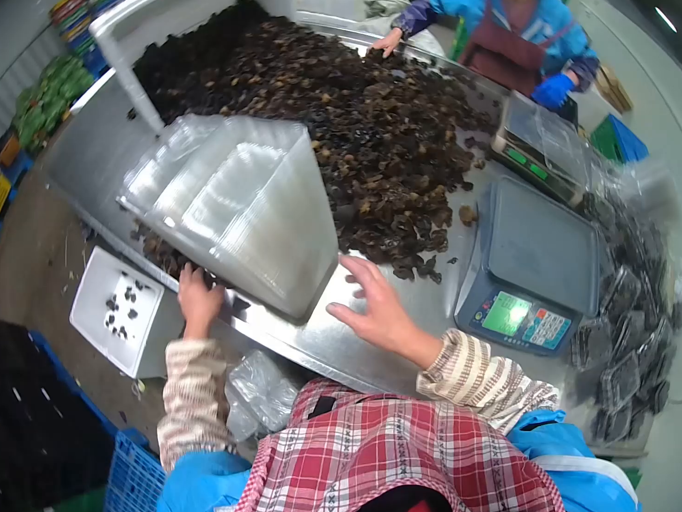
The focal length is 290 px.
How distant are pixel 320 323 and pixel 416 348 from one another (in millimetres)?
276

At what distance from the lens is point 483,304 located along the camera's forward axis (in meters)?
0.520

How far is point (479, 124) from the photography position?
0.754 meters

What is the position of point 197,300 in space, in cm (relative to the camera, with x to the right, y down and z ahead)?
(-24.7, 7.6, 44.0)

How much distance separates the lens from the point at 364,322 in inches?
13.88

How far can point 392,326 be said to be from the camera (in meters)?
0.346

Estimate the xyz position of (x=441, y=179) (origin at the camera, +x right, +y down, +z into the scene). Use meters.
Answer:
(0.248, -0.189, 0.656)

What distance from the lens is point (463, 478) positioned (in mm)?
177

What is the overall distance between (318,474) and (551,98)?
3.212ft

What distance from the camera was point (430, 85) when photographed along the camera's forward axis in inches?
30.12

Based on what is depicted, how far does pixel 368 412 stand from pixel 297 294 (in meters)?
0.239

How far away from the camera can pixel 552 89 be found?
1.786ft

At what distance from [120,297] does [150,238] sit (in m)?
1.047

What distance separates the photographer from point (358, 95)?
0.676 metres

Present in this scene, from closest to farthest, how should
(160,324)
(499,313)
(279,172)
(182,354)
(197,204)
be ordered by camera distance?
1. (279,172)
2. (197,204)
3. (182,354)
4. (499,313)
5. (160,324)

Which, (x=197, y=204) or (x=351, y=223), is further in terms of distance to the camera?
(x=351, y=223)

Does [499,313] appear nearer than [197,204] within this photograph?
No

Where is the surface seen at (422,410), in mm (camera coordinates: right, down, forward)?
(90, 169, 270)

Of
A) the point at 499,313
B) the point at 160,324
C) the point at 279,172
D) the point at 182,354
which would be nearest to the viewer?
the point at 279,172

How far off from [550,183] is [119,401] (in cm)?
218.8

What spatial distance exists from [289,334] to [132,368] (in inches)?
36.67

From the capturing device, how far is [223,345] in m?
1.307

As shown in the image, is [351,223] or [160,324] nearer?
[351,223]
